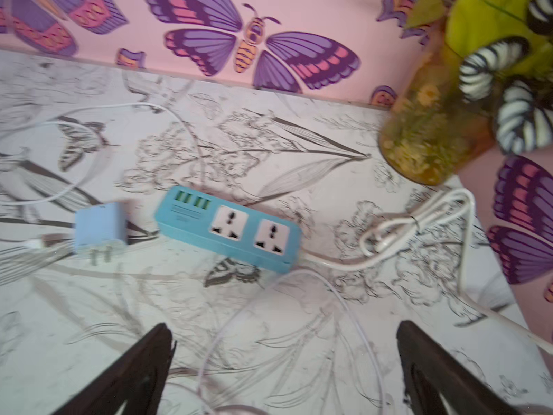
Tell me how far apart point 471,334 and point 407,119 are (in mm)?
273

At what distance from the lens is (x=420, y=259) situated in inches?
12.14

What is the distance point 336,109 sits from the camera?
1.430 ft

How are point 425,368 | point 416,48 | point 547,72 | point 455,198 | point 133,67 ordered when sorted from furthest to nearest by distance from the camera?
point 133,67, point 416,48, point 455,198, point 547,72, point 425,368

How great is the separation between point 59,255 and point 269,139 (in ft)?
0.942

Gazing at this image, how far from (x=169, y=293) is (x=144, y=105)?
27.6 centimetres

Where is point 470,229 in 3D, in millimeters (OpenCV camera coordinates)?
(285, 30, 333)

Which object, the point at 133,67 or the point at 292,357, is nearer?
the point at 292,357

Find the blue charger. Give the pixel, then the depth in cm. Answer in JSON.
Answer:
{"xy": [100, 232], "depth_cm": 24.2}

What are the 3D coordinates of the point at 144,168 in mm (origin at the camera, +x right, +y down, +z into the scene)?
(-173, -48, 314)

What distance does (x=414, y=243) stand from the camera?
32.0 cm

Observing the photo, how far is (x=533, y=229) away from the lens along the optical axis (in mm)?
319

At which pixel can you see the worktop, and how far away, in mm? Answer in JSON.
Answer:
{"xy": [65, 323], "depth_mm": 223}

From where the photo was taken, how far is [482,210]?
0.392 meters

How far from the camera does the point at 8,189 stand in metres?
0.275

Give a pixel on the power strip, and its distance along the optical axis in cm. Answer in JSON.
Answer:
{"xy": [226, 230], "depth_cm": 25.7}

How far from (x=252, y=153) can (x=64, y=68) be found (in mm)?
331

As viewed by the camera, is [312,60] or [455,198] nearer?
[455,198]

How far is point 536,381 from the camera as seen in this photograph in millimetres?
254

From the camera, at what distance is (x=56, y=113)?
0.335m
